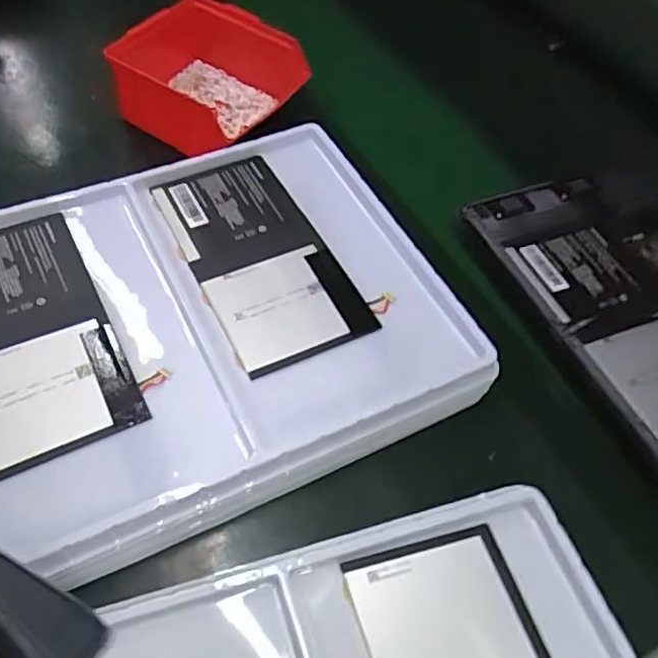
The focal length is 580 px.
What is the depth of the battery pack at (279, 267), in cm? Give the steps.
Opposite edges: (215, 167), (315, 354)
True size ≈ 14.7 cm
Size in pixels = √((315 - 215)² + (354 - 167)²) = 212 px
Distance = focal length · true size / size in pixels = 580 · 14.7 / 212 = 40.2 cm
